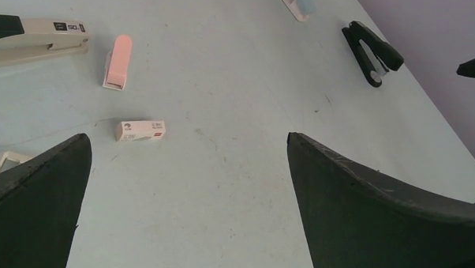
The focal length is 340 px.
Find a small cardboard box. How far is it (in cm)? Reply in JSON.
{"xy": [132, 130], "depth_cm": 39.6}
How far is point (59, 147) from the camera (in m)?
0.121
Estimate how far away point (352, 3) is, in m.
0.839
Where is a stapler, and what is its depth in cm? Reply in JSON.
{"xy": [1, 39], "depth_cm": 37.0}
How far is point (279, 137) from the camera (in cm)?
52.0
